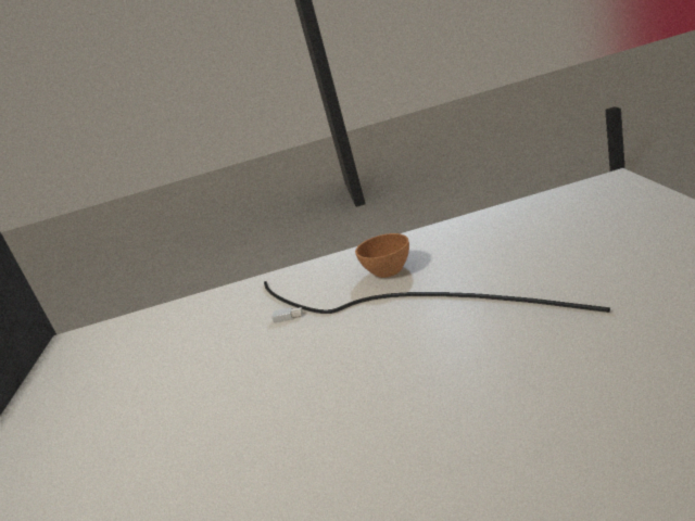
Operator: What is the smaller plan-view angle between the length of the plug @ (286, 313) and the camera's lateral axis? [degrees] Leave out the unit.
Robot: 5
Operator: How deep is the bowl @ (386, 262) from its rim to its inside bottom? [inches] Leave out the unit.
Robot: 1.6
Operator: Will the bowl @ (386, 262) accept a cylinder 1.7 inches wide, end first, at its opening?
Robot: yep
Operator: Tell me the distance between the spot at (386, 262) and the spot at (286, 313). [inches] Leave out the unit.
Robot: 6.6
